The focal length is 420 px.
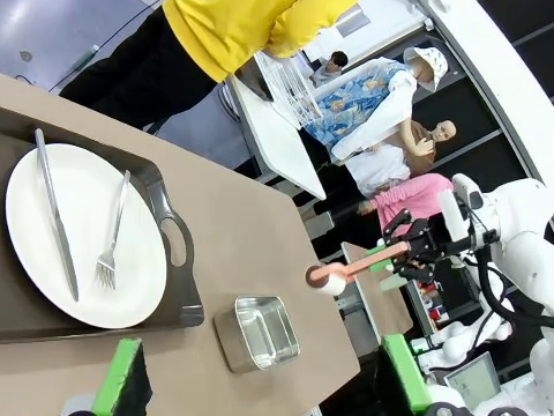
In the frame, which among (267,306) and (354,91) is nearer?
(267,306)

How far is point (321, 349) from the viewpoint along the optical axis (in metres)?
0.983

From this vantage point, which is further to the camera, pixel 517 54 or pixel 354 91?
pixel 517 54

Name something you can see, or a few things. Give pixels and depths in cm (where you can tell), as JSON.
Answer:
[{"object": "white plate", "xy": [85, 236], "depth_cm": 48.9}, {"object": "square steel pan", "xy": [257, 334]}]

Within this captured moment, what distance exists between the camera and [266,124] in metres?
1.538

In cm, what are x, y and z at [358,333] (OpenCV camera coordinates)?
(49.5, 74.7, 241.3)

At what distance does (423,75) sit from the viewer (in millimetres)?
2187

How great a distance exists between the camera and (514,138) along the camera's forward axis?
428.2 centimetres

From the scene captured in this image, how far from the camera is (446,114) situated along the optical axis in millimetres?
4894

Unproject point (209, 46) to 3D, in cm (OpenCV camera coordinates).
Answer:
(-18.5, -45.4, 111.0)

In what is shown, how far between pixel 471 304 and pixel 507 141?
6.455 feet

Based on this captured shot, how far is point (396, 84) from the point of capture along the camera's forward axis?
6.925ft

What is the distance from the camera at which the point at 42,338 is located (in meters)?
0.364

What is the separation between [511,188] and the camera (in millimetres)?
636

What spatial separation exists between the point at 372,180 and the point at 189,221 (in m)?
2.632

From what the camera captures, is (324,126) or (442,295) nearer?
(324,126)

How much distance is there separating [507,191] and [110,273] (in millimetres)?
627

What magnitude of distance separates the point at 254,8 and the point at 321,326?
34.40 inches
